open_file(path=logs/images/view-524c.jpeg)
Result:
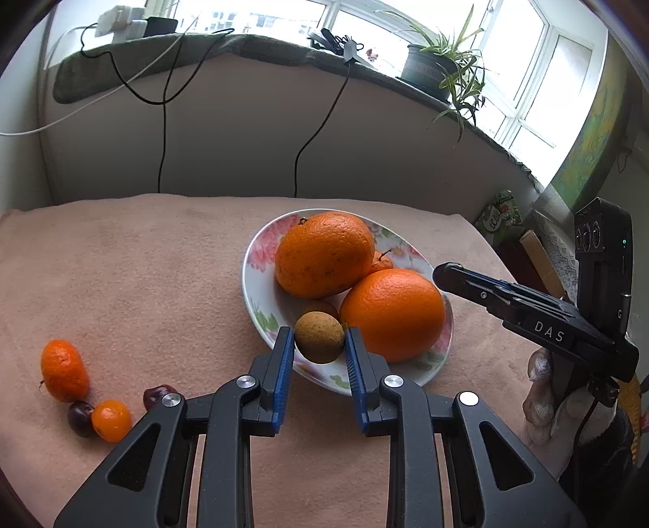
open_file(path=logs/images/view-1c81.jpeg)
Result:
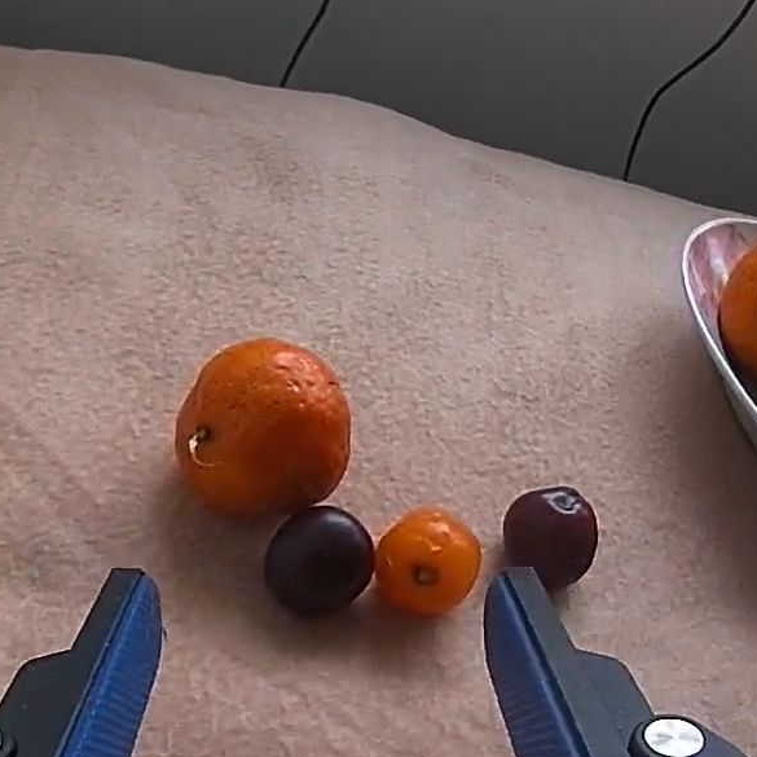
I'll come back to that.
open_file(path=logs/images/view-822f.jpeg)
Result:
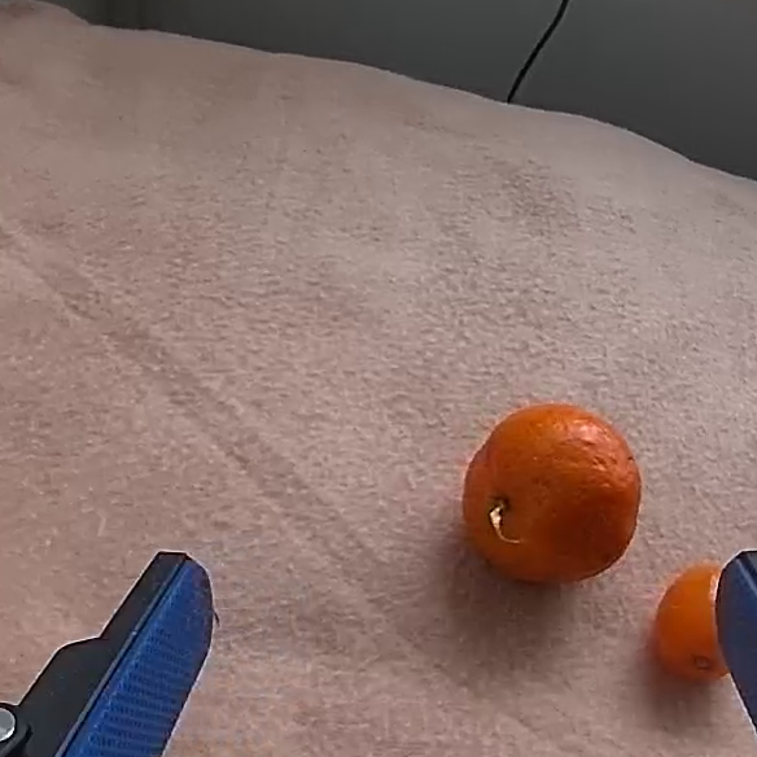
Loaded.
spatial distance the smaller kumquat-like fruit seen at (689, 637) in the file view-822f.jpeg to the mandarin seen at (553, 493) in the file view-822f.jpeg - 4.5 cm
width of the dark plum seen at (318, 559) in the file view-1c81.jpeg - 2.4 cm
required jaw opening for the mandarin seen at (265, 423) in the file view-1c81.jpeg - 3.9 cm
